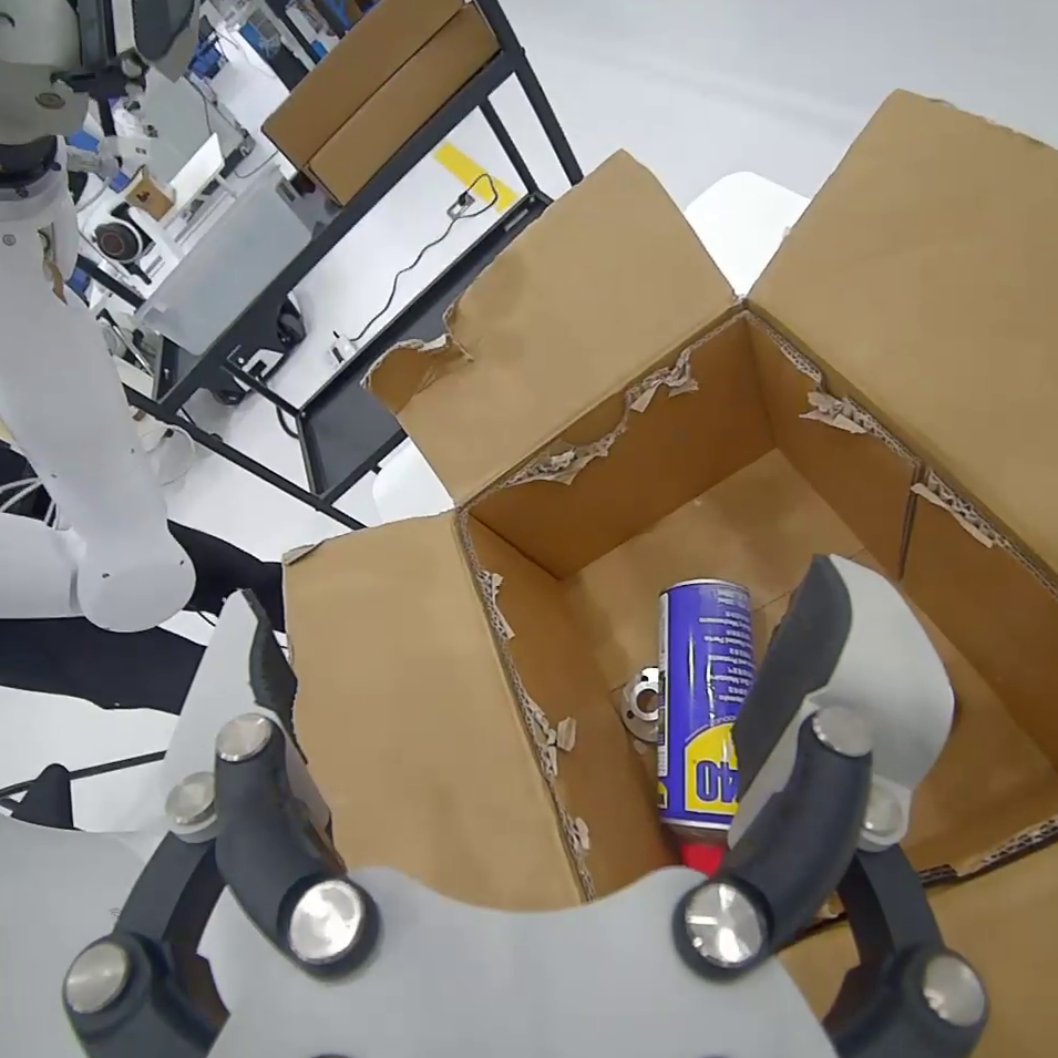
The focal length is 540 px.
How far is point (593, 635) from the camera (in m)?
0.471
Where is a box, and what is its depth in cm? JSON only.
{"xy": [461, 45], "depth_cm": 65.4}
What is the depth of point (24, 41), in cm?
19.4
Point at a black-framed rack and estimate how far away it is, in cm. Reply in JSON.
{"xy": [348, 431], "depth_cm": 110.0}
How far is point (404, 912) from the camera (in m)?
0.061
